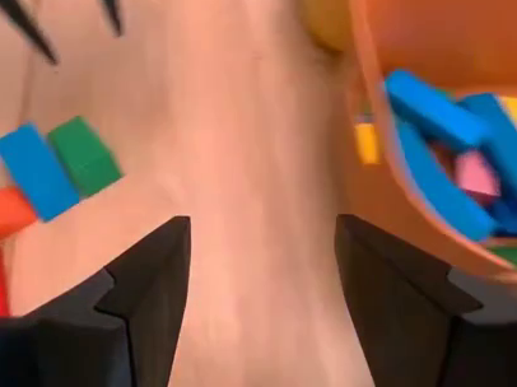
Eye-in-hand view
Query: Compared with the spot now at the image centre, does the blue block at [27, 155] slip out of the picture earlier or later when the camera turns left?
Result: later
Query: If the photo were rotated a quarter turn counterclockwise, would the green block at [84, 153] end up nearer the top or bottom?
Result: bottom
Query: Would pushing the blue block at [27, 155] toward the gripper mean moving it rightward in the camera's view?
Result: yes
